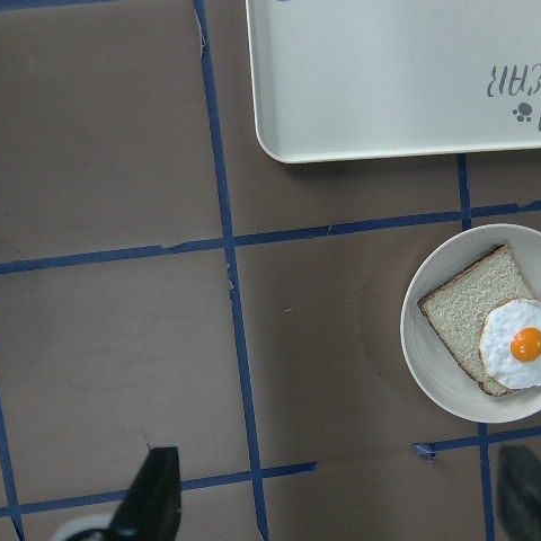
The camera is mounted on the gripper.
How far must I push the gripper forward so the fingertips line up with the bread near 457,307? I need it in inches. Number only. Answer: 14
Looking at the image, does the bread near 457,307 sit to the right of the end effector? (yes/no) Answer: Yes
